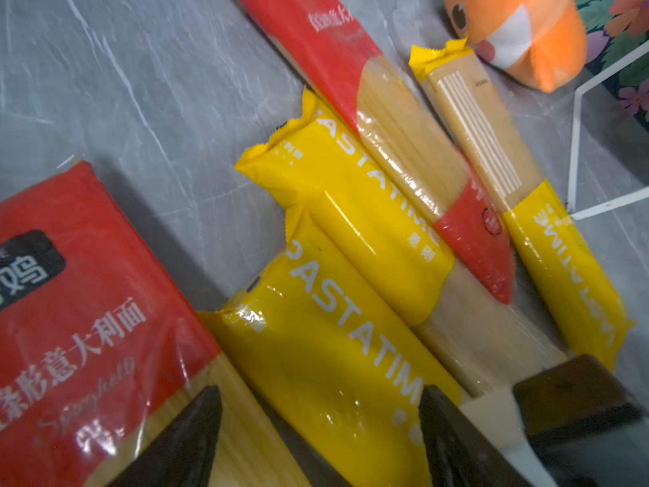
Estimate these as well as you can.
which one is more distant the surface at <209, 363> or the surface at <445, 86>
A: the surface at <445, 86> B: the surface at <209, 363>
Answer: A: the surface at <445, 86>
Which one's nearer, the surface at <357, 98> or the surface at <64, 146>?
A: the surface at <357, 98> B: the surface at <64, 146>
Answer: B: the surface at <64, 146>
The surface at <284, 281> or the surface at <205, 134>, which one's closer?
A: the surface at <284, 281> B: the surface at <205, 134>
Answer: A: the surface at <284, 281>
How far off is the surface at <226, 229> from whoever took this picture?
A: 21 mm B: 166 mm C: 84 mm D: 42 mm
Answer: B: 166 mm
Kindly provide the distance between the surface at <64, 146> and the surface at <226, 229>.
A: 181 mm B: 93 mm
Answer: B: 93 mm
